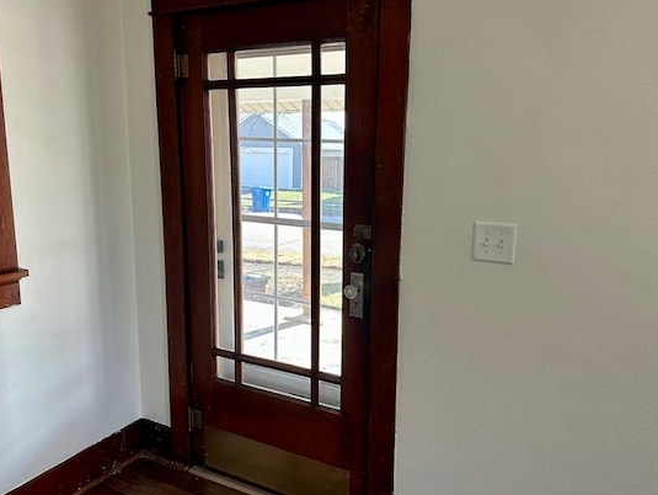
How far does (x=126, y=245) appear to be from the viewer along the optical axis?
86.6 inches

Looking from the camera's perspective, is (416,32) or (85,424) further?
(85,424)

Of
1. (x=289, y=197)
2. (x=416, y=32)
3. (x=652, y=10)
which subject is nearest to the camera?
(x=652, y=10)

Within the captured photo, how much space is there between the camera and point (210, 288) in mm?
2066

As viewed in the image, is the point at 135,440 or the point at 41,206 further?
the point at 135,440

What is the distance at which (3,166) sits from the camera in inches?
67.4

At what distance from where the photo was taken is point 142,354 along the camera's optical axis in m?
2.31

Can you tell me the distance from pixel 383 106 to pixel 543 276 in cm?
70

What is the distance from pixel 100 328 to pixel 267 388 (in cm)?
74

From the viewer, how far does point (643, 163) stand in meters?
1.32

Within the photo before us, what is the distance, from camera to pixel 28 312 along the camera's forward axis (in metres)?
1.86

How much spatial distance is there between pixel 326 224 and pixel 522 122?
0.71m

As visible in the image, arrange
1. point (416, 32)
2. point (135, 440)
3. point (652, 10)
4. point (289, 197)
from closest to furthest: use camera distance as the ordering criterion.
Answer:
point (652, 10) → point (416, 32) → point (289, 197) → point (135, 440)

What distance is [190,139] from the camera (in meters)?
2.00

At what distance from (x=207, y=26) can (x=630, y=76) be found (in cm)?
139

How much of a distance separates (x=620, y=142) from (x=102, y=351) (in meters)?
2.01

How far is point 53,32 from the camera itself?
6.04ft

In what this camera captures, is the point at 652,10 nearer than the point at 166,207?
Yes

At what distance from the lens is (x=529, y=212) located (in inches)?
58.2

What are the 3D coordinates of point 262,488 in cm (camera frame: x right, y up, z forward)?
(-27, -97, 211)

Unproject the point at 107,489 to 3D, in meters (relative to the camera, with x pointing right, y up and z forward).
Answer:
(-0.89, -0.97, 2.10)

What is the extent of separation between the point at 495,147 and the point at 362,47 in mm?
522

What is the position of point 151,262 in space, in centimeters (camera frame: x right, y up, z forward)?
(-74, -6, 219)
